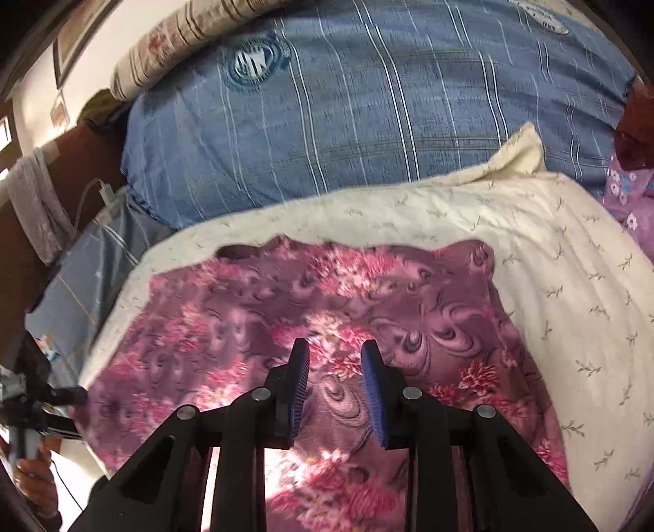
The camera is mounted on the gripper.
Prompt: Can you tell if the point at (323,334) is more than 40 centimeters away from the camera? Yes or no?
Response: no

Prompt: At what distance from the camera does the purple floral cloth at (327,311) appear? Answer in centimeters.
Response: 18.9

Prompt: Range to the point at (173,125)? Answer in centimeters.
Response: 42.2

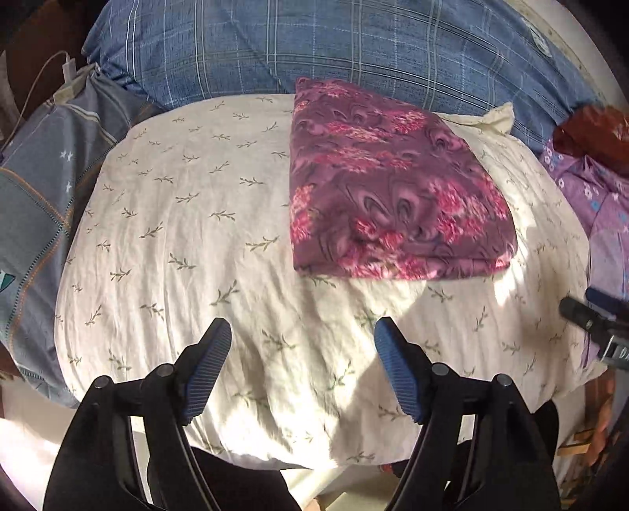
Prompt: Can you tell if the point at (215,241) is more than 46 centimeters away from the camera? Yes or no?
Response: no

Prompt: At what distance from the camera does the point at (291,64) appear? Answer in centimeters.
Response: 34.3

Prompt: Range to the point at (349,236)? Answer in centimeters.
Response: 15.1

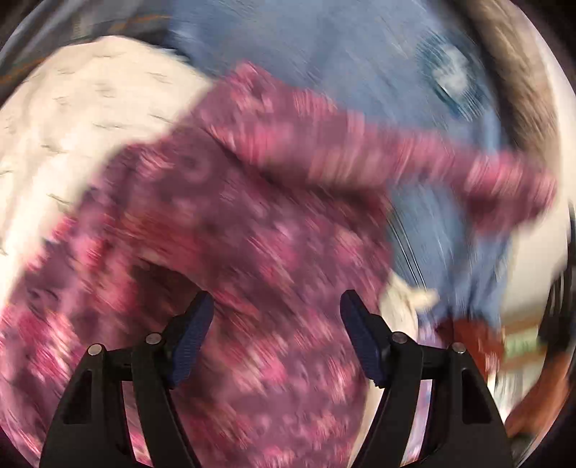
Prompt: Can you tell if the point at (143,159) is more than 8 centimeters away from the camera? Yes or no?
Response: yes

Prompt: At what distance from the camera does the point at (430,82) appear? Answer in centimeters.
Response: 21.3

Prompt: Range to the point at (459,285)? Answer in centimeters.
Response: 41.4

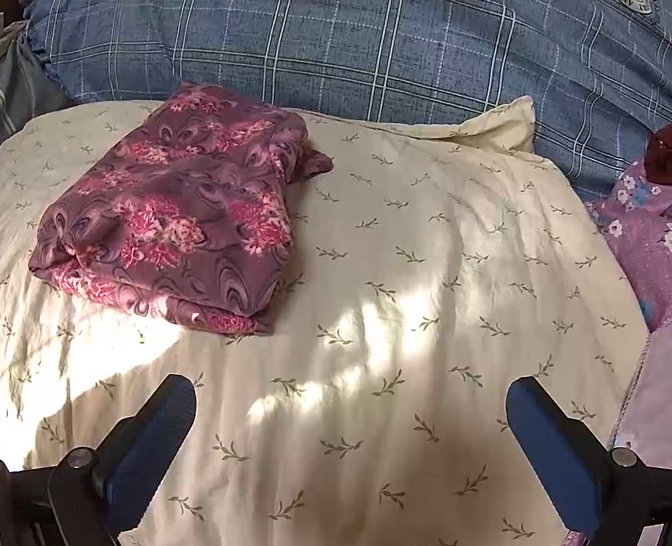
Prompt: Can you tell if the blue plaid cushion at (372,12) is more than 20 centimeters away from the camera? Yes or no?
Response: yes

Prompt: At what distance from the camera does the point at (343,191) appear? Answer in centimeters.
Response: 37.3

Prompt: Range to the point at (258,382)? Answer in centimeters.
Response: 22.7

